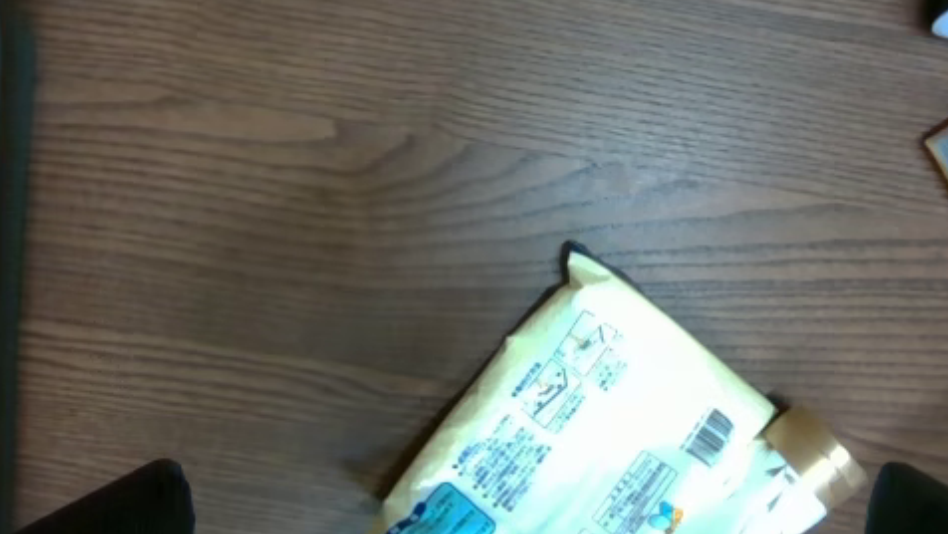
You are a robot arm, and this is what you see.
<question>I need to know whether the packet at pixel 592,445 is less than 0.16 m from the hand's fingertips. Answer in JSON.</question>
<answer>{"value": false}</answer>
